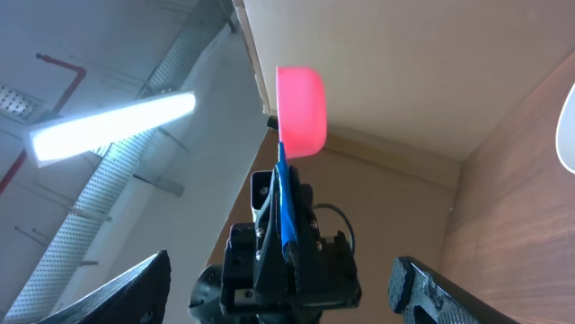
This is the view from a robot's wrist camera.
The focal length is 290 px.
To center the gripper on the pink scoop at 302,112, go left or right? -> Right.
Robot, how far forward along the gripper's axis is the pink scoop at 302,112 from your fingertips? -> 12.8 cm.
Compute the up-down displacement of the pink scoop at 302,112 from the gripper's pointing axis in the gripper's own frame. -> 1.7 cm up.
